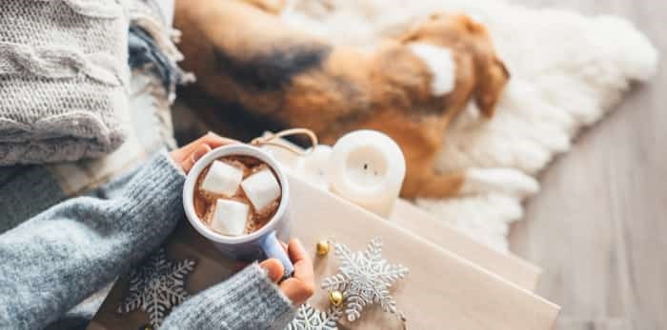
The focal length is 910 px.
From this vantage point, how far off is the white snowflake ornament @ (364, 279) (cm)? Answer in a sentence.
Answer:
It's 84.0 centimeters away.
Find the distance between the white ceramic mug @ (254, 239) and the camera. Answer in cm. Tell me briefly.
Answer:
Approximately 78.7 centimeters.
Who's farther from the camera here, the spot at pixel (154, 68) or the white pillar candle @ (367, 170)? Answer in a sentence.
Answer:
That's the spot at pixel (154, 68).
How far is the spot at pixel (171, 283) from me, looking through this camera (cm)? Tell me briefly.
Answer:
About 85.0 centimeters from the camera.
